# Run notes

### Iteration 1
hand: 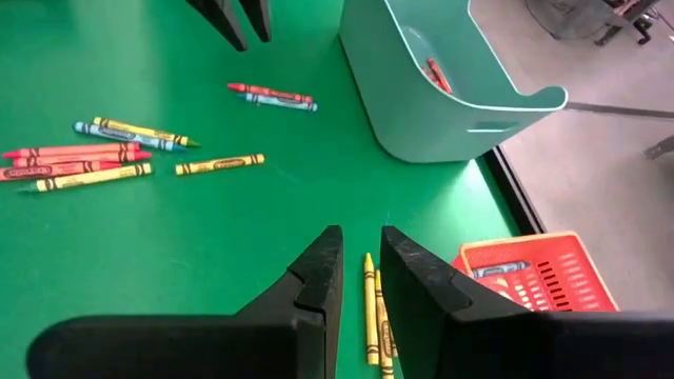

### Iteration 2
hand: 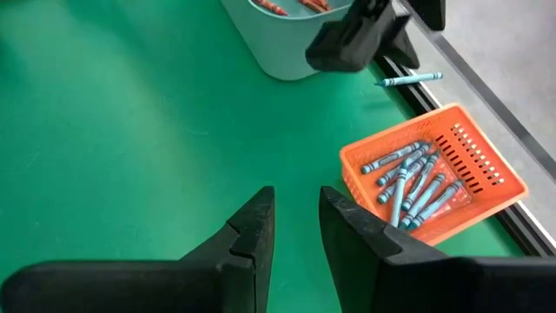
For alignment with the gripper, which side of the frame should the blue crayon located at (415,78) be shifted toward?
left

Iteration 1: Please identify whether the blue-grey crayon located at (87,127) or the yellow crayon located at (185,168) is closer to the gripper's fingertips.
yellow crayon

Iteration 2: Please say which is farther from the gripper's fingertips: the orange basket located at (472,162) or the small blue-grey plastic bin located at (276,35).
orange basket

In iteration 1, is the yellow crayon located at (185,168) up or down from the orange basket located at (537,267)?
up

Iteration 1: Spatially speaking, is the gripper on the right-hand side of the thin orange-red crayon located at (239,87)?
Yes.

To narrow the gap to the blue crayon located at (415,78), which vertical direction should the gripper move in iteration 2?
up

